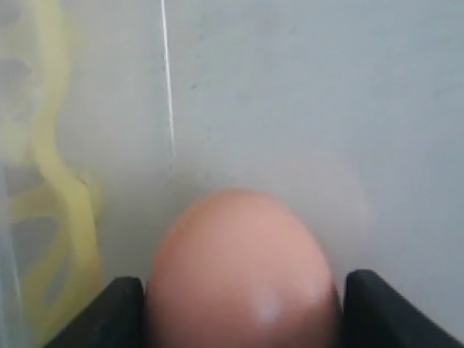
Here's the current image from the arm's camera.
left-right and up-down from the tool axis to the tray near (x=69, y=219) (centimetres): 4.2 to the left, 1.5 up
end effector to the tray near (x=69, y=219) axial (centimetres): 1.8
